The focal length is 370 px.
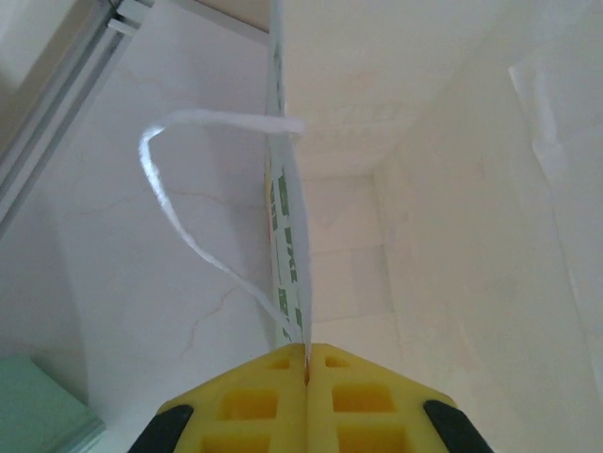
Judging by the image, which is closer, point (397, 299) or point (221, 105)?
point (397, 299)

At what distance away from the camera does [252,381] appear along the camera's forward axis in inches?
2.84

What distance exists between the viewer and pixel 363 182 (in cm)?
36.2

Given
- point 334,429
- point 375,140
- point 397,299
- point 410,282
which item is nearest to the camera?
point 334,429

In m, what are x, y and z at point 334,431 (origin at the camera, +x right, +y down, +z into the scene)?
(0.005, 0.031, 0.056)

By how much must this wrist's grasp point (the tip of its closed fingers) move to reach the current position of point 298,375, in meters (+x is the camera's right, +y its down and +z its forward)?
(-0.002, -0.005, -0.019)

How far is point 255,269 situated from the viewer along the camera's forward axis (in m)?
0.34

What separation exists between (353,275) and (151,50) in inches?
11.81

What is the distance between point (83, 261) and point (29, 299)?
0.172 ft

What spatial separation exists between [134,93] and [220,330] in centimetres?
24.2

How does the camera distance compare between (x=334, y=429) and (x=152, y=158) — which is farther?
(x=152, y=158)

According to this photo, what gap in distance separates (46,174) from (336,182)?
269 mm

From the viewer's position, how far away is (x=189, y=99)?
14.35 inches

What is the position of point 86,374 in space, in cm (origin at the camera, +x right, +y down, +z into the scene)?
(-18.3, 12.5, 31.0)

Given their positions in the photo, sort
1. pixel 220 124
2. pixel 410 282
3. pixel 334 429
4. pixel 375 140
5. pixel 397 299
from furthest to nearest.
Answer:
pixel 220 124
pixel 397 299
pixel 410 282
pixel 375 140
pixel 334 429

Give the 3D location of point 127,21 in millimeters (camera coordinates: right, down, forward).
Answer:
(-179, -210, 377)

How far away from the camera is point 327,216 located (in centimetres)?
35.4

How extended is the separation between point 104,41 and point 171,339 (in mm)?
302

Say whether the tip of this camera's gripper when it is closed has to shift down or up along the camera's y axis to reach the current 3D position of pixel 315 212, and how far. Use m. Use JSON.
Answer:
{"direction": "up", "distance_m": 0.047}

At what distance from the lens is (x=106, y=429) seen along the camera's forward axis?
0.30 meters

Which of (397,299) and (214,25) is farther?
(214,25)

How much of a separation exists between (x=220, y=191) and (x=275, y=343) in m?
0.15

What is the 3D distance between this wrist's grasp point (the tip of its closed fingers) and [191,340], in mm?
260

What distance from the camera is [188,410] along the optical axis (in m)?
0.06

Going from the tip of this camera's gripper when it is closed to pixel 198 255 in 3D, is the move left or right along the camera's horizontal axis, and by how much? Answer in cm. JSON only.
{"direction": "left", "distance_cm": 9.6}

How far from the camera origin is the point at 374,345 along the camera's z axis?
0.34 m

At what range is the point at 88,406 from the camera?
1.003 ft
